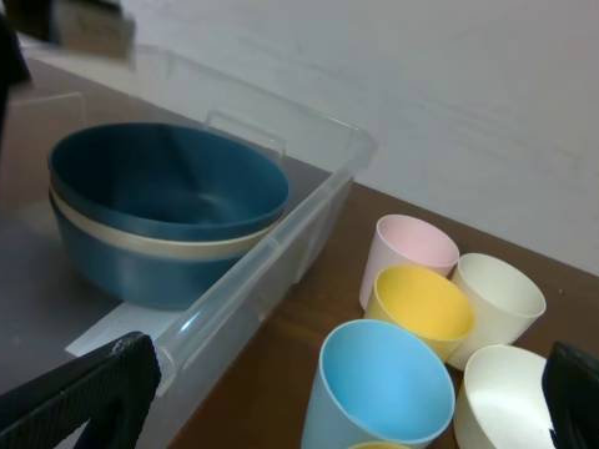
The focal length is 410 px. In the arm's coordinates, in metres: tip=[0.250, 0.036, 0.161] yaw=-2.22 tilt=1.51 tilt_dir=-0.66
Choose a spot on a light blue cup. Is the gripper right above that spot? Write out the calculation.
Light blue cup: at (379, 379)
Going straight down, the gripper lands: below the picture
Error right in the picture ≈ 0.055 m
Error up in the picture ≈ 0.113 m
Picture right, in the arm's axes = (cos(yaw), sin(yaw)) = (cos(-2.22), sin(-2.22)) = (-0.605, -0.797)
Picture up, in the arm's axes = (-sin(yaw), cos(yaw)) = (0.797, -0.605)
Move = error right · picture right + error up · picture up = 0.055 · (-0.605, -0.797) + 0.113 · (0.797, -0.605) = (0.057, -0.112) m
Goal = tip + move = (0.250, 0.036) + (0.057, -0.112) = (0.307, -0.076) m
Length of the move = √(0.057² + (-0.112)²) = 0.126 m
Lined up (within 0.02 m)? 0.126 ≥ 0.02, so no
